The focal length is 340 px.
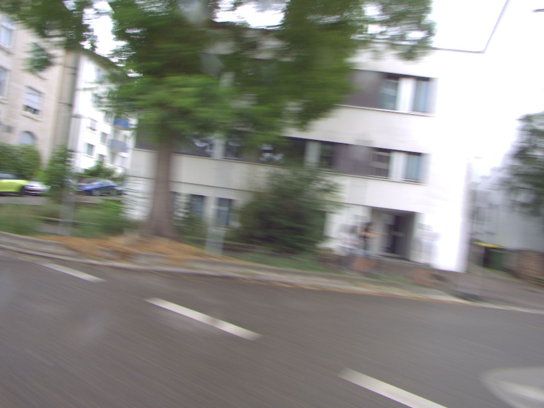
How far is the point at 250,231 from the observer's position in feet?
40.6

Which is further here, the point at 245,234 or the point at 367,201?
the point at 367,201

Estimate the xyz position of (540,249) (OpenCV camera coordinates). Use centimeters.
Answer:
(1439, 232, 1753)

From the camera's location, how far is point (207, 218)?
15873mm

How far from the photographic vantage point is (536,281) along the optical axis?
14.5m

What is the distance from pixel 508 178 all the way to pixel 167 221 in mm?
17992

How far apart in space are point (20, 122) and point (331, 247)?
29.0 metres

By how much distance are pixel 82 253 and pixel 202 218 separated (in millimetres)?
7488

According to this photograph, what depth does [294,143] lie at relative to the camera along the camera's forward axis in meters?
16.2

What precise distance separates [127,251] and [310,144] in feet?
35.3

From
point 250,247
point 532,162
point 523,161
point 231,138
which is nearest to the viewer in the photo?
point 231,138

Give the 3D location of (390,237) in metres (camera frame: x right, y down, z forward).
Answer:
(8.07, 2.23, 22.63)

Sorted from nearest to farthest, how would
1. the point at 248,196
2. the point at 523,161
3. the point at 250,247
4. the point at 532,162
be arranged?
the point at 250,247
the point at 248,196
the point at 532,162
the point at 523,161

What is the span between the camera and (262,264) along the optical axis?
892 cm

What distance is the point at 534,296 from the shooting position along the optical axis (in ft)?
37.1

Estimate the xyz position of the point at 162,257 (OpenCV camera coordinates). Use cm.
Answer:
(-231, 108, 713)

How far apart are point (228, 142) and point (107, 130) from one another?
3979 centimetres

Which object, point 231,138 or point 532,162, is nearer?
point 231,138

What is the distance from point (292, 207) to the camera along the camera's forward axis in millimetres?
11814

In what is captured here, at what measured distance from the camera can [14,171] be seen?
24.1m

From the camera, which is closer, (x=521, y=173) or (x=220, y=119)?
(x=220, y=119)

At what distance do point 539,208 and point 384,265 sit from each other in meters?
7.85

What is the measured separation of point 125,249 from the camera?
23.5 feet
